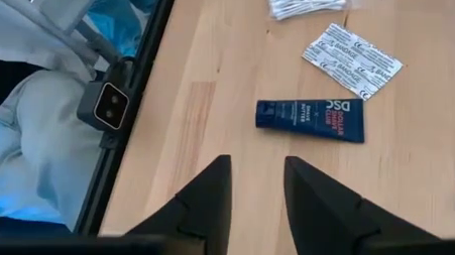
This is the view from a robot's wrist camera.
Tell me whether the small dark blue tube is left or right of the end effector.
right
